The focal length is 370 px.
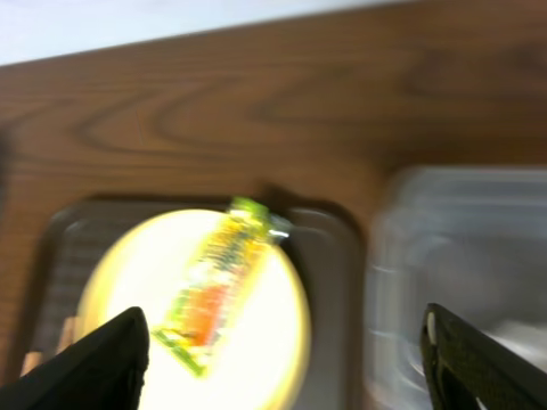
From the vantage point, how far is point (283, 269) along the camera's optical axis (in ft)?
0.912

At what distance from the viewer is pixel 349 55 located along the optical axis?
1.096 feet

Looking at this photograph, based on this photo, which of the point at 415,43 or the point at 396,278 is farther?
the point at 415,43

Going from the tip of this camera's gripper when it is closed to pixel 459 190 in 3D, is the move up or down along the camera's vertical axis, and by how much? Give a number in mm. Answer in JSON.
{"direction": "up", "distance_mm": 45}

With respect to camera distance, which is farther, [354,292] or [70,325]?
[70,325]

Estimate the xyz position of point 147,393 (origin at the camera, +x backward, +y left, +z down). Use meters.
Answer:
(-0.282, 0.096, 0.144)

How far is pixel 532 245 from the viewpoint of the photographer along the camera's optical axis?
0.254 m

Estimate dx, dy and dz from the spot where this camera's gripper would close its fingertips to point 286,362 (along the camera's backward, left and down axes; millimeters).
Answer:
(-169, -9, 78)

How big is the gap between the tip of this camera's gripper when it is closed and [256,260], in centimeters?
18.8

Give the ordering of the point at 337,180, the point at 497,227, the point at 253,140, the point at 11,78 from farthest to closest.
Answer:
the point at 11,78, the point at 253,140, the point at 337,180, the point at 497,227

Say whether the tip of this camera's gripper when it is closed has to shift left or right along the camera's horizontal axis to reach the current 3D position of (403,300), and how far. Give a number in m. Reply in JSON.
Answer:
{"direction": "right", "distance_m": 0.094}

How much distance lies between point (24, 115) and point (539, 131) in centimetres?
50.9

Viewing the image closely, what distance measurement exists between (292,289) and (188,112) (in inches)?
7.97

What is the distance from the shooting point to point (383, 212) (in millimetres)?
287

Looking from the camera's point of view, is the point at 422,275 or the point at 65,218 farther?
the point at 65,218

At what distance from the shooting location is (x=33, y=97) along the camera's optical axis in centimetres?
42.6

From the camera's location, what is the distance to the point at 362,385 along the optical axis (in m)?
0.256

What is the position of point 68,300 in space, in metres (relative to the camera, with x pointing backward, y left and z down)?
(-0.333, 0.184, 0.086)

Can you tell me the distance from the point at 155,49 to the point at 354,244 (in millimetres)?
297

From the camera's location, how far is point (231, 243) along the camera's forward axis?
0.281m

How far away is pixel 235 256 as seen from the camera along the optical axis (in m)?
0.280

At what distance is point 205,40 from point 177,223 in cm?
20.1

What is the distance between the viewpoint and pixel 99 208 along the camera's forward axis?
0.349m

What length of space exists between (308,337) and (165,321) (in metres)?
0.112

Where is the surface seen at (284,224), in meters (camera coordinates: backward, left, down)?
(-0.290, -0.009, 0.016)

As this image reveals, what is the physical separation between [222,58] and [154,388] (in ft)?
0.995

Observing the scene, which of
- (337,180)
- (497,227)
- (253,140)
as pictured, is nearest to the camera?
(497,227)
